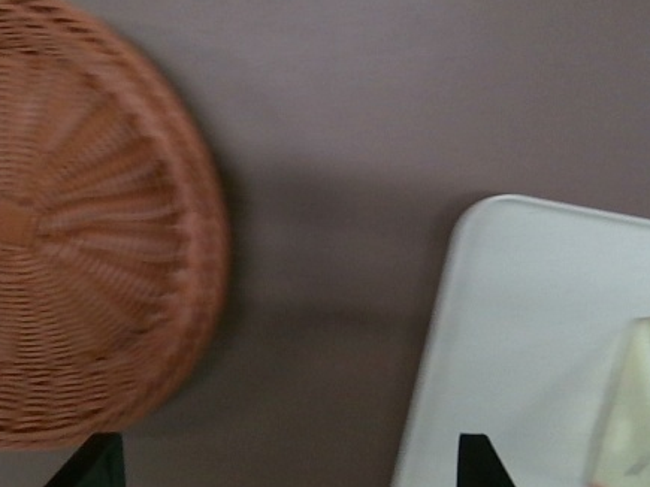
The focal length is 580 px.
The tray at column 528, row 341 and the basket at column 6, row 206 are 37.2 centimetres apart.
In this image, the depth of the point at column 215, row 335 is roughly 42.0 centimetres.
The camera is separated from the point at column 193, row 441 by 44.2 centimetres.
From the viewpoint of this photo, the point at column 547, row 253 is 40.0 centimetres away.
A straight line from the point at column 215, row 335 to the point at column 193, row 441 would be 9.0 centimetres long.
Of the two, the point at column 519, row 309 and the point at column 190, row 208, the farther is the point at column 519, row 309.
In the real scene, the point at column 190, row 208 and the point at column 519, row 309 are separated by 23.9 centimetres, point to point.
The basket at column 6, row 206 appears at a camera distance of 38.7 centimetres.
